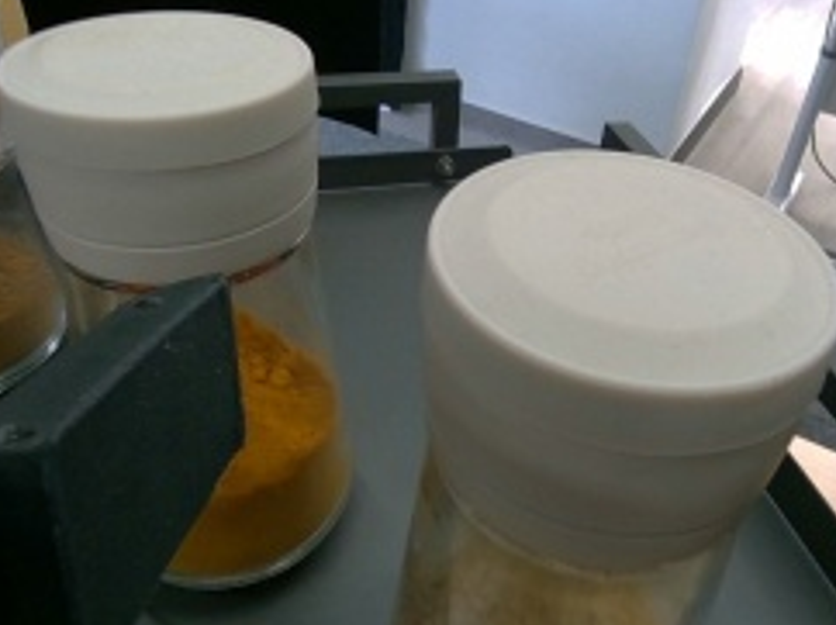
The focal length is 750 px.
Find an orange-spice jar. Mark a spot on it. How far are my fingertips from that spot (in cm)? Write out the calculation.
Where the fingertips would meet: at (558, 308), depth ≈ 11.2 cm
Orange-spice jar: at (157, 101), depth ≈ 12.8 cm
Ahead = object depth - fingertip depth = 12.8 - 11.2 = 1.6 cm
Right of the fingertips ≈ -6.7 cm
Down from the fingertips ≈ -3.4 cm
Total distance = √(ahead² + right² + down²) = √(1.6² + (-6.7)² + (-3.4)²) = 7.7 cm
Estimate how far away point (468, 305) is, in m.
0.089
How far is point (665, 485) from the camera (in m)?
0.089
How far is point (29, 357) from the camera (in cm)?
24.3
